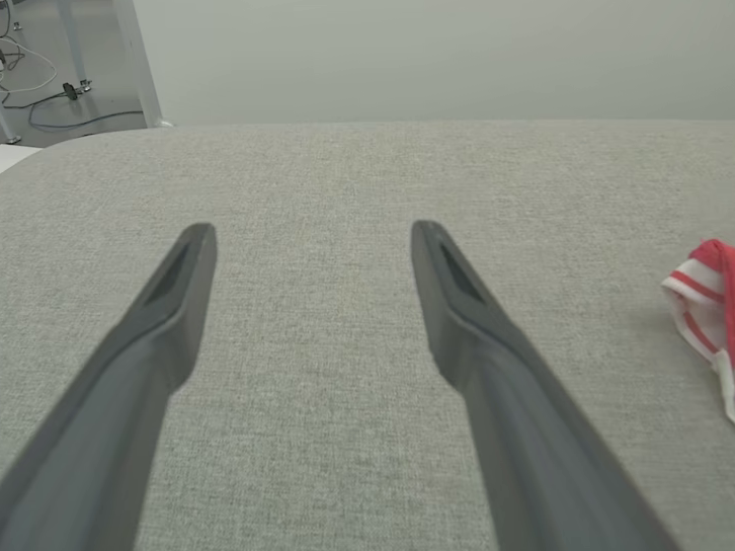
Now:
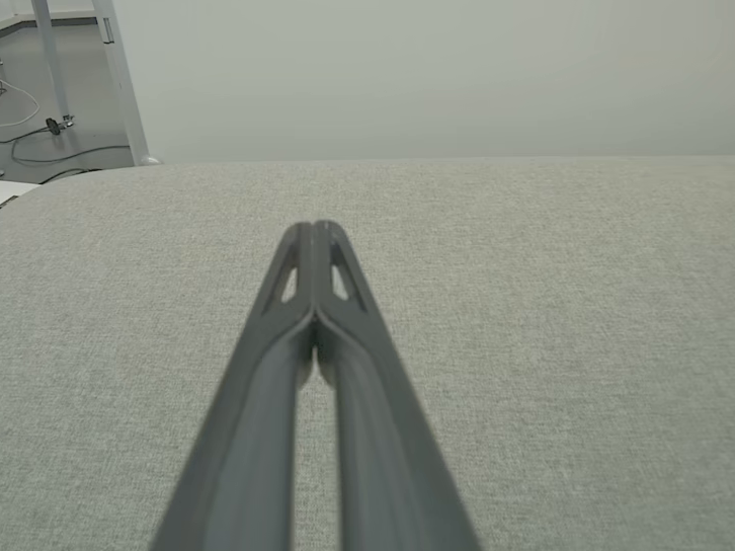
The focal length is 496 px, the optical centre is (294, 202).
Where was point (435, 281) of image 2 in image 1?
[476, 258]
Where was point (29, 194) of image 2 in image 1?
[31, 158]
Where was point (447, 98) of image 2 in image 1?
[484, 56]
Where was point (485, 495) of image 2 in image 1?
hidden
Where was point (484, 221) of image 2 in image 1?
[531, 190]
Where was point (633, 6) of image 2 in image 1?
out of view
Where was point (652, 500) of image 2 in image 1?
out of view
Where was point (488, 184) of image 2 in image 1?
[534, 149]
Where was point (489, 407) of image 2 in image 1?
hidden
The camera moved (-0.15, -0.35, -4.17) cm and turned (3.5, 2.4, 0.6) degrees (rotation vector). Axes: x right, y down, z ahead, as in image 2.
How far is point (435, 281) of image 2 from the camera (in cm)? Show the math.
Match in image 1: (476, 258)
Lens distortion: small
Corrected for the turn = (476, 258) rotated by (-3.5, -2.4, -0.6) degrees = (455, 286)
Disparity in x = 455 - 435 = 20 px
Pixels from centre = 455 - 294 = 161 px
Depth = (focal length * move right - pixels from centre * move ahead) / disparity = (496 * (-0.15) - 161 * (-4.17)) / 20 = (-74.4 - (-671.37)) / 20 = 596.97 / 20 = 29.8 cm
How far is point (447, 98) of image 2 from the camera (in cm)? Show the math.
Match in image 1: (484, 56)
Lens distortion: small
Corrected for the turn = (484, 56) rotated by (-3.5, -2.4, -0.6) degrees = (456, 88)
Disparity in y = 88 - 98 = -10 px
Pixels from centre = 88 - 202 = -114 px
Depth = (focal length * move down - pixels from centre * move ahead) / disparity = (496 * (-0.35) - (-114) * (-4.17)) / (-10) = (-173.6 - 475.38) / (-10) = -648.98 / (-10) = 64.9 cm
